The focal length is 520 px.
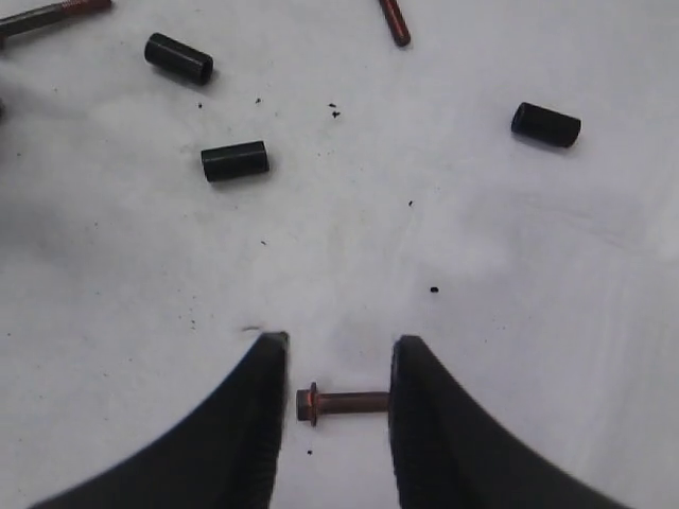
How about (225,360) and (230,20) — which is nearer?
(225,360)

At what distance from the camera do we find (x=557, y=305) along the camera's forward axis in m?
0.284

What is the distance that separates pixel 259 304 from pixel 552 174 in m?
0.182

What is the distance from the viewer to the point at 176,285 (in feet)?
0.897

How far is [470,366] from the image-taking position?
273 millimetres

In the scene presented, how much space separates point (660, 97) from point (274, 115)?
23.4cm

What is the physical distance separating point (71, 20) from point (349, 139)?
0.177m

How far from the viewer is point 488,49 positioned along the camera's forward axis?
32.0 cm

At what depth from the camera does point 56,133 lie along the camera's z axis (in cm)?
28.9

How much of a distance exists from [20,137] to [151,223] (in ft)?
0.287

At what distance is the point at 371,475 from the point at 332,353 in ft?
0.200

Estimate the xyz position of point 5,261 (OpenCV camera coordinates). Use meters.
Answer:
(-0.174, 0.015, 0.271)

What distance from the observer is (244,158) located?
0.917 feet

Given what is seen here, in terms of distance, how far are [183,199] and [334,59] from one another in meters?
0.122

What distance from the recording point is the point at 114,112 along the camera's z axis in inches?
11.60

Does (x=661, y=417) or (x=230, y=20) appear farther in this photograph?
(x=230, y=20)

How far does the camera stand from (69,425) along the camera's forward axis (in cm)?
25.4

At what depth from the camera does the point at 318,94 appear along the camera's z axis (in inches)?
12.03

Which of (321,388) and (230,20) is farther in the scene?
(230,20)

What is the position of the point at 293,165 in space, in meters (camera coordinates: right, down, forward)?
(-0.028, -0.038, 0.294)

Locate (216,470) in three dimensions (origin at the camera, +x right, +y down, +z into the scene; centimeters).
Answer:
(-1.6, 3.0, 6.6)
